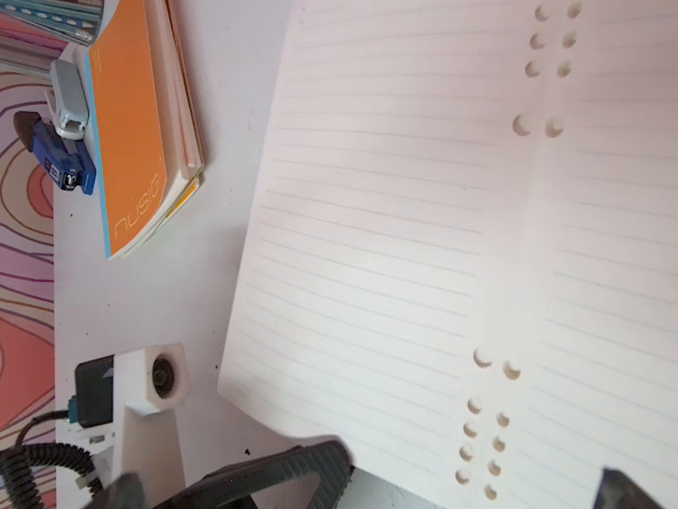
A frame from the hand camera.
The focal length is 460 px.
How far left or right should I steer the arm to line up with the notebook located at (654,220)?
Roughly 3.5 in right for the notebook located at (654,220).
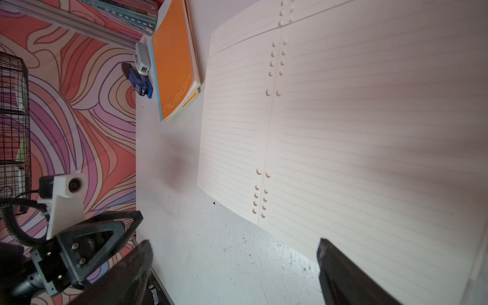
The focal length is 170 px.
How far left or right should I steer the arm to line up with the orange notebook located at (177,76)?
Roughly 4.9 in left for the orange notebook located at (177,76).
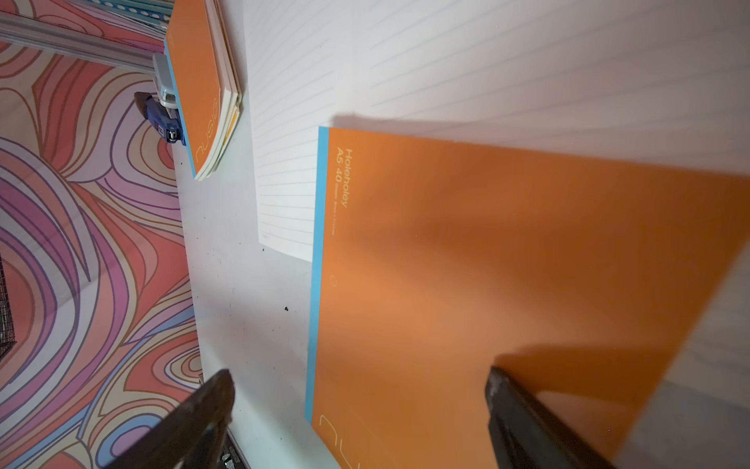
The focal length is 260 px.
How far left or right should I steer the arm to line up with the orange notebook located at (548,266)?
Roughly 2.3 in right for the orange notebook located at (548,266).
